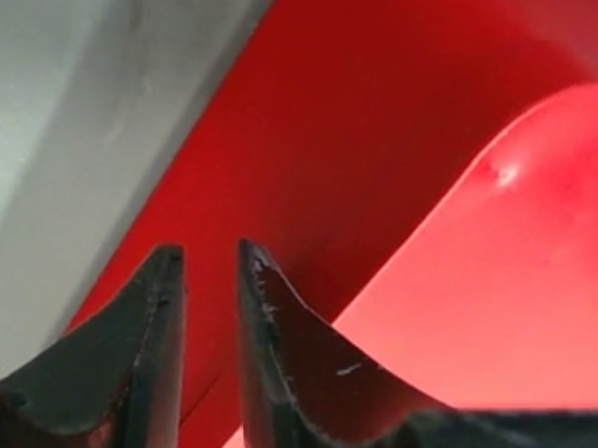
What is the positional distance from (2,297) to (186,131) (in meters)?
0.075

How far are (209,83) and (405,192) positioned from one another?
6.5 centimetres

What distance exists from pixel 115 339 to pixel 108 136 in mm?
90

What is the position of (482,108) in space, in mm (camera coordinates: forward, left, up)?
(120, -28, 18)

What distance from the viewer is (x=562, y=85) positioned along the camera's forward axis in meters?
0.116

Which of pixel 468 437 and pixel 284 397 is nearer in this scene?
pixel 468 437

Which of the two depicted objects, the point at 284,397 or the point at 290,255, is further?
the point at 290,255

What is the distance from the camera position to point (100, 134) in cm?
17.2

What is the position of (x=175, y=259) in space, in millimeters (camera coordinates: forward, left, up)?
(133, 22, -6)

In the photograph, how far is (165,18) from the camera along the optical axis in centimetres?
15.3

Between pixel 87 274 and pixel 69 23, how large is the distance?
0.090 metres

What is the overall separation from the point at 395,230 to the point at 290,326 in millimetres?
37

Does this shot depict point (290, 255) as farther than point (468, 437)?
Yes

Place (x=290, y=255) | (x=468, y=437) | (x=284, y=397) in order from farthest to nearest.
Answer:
(x=290, y=255), (x=284, y=397), (x=468, y=437)

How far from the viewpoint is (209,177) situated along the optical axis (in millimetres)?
175

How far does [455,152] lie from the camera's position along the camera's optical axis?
123 mm

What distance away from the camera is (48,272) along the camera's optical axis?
206 millimetres

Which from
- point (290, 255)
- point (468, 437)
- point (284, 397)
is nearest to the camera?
point (468, 437)

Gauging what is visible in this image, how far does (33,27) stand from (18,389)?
8.8 centimetres

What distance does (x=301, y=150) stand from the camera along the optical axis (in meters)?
0.151

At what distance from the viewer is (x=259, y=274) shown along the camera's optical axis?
123 mm

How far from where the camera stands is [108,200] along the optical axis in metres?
0.192

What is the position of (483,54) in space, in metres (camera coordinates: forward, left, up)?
(0.122, -0.029, 0.027)
